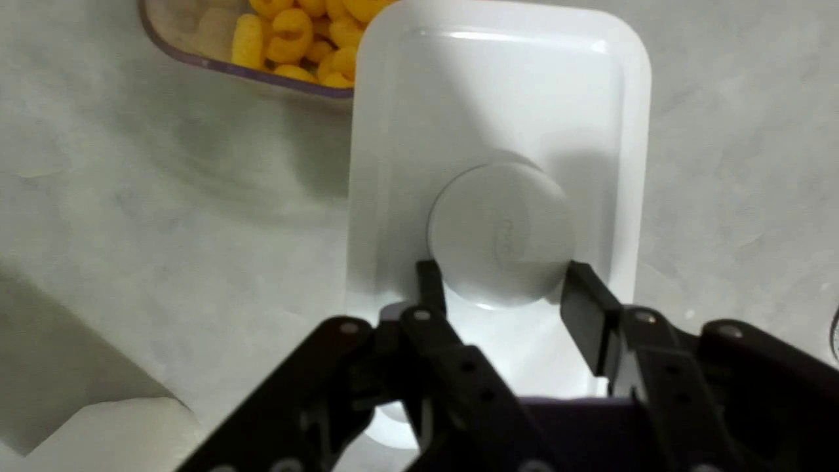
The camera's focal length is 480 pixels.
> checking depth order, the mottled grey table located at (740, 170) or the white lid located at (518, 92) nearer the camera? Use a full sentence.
Between the mottled grey table located at (740, 170) and the white lid located at (518, 92), the one more in the foreground is the white lid.
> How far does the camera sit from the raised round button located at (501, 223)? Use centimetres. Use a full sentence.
The distance between the lens and the raised round button located at (501, 223) is 17.3 centimetres.
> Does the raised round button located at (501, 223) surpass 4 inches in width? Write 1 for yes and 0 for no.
0
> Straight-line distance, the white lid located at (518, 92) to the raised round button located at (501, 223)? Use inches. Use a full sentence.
The real-world distance between the white lid located at (518, 92) and the raised round button located at (501, 223) is approximately 2.0 inches.
